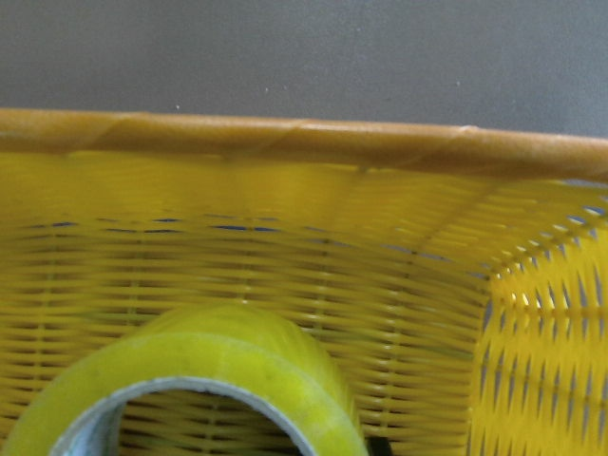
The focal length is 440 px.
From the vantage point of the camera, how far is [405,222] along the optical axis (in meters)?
0.15

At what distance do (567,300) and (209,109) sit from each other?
0.15 m

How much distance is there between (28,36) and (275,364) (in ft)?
0.59

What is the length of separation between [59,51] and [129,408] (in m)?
0.15

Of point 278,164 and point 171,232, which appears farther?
point 171,232

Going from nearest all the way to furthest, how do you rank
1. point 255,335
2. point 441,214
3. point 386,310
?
point 255,335 → point 441,214 → point 386,310

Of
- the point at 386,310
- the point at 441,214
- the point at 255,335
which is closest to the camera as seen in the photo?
the point at 255,335

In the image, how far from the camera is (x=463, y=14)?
18.3 centimetres

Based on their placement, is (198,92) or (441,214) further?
(198,92)

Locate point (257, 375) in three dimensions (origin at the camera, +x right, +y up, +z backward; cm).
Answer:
(-1.1, -3.6, -10.6)

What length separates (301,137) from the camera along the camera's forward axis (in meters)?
0.12

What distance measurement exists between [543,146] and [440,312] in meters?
0.08

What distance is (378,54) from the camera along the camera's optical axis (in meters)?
0.18

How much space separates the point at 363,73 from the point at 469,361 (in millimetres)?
124

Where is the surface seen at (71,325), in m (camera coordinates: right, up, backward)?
(-0.093, -0.039, -0.174)

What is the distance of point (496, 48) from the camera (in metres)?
0.18

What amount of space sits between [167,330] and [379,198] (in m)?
0.07

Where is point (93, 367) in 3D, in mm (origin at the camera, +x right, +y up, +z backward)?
(-51, -34, -105)

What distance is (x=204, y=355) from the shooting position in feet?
0.35

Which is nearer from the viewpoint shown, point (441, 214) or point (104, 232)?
point (441, 214)

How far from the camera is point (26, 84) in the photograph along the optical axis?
18.7cm

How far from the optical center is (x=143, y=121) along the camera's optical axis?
11.5 cm

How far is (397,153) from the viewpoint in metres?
0.12
